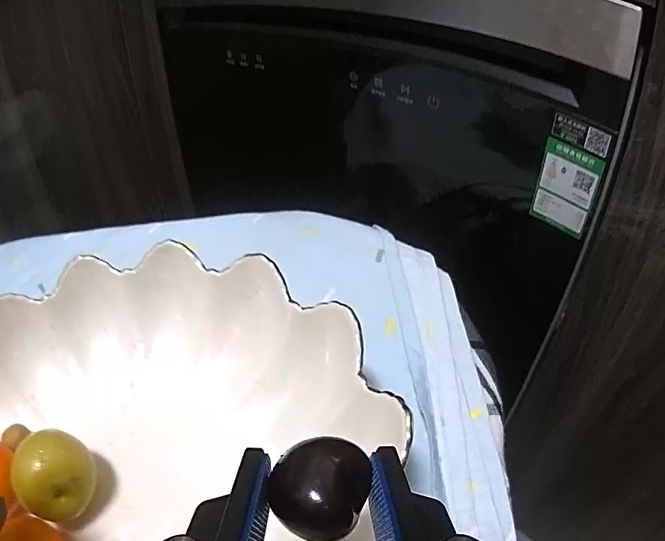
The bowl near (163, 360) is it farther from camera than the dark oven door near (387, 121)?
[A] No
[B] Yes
[A] No
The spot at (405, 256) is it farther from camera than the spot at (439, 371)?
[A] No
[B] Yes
[B] Yes
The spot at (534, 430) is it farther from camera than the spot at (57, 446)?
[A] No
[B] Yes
[B] Yes
